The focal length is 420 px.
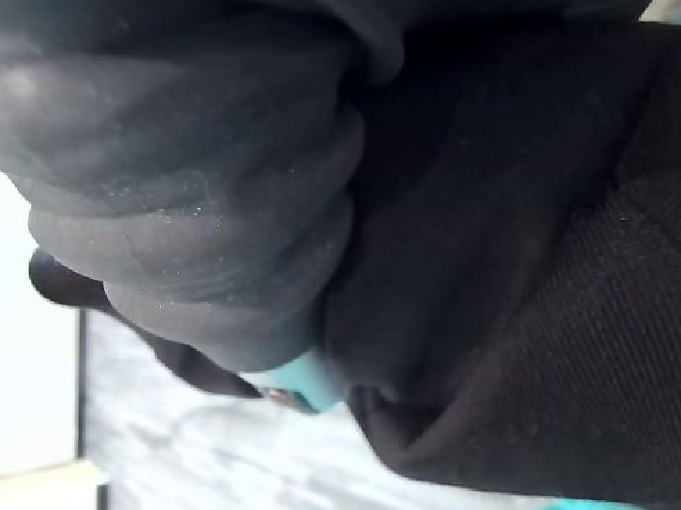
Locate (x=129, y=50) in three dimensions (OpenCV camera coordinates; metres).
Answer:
(-0.025, -0.024, 0.052)

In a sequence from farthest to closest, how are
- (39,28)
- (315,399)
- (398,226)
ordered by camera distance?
(315,399), (398,226), (39,28)

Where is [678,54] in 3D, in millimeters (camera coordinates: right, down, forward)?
(55, -33, 65)

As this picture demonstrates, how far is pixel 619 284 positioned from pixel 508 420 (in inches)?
1.06

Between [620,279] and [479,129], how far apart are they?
0.105 ft

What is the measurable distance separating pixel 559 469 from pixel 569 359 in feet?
0.063

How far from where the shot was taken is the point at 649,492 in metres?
0.064

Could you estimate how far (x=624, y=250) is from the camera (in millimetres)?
62

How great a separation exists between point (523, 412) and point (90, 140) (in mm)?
71

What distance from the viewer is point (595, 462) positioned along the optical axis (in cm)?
6.3

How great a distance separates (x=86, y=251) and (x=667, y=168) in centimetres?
9.0

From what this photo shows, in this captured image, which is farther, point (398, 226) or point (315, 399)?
point (315, 399)

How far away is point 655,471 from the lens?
0.062m

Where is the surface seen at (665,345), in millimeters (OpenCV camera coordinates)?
(49, 14, 60)

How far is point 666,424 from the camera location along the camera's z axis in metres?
0.060

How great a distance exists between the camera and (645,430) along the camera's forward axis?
0.061m

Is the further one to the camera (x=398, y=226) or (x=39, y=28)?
(x=398, y=226)

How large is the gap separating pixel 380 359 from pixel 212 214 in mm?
39

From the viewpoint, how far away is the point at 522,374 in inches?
2.47

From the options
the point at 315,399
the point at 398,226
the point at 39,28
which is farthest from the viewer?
the point at 315,399

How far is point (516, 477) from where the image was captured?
0.225 ft

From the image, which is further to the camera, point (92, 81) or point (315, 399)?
point (315, 399)

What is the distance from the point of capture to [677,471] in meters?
0.061
